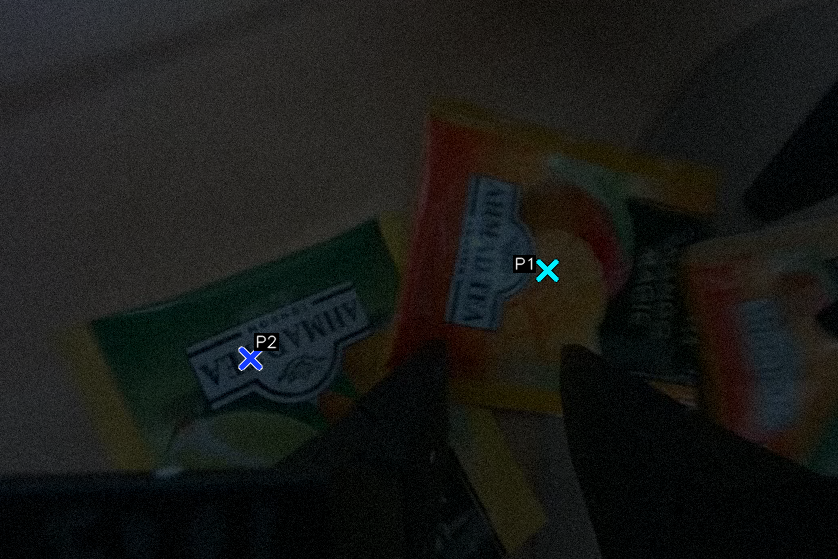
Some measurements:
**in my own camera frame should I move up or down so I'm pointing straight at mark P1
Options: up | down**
up

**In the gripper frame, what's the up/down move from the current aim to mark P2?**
Up: 0.5 cm

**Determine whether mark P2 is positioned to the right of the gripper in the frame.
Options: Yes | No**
No

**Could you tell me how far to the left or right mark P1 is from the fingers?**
Right: 0.9 cm

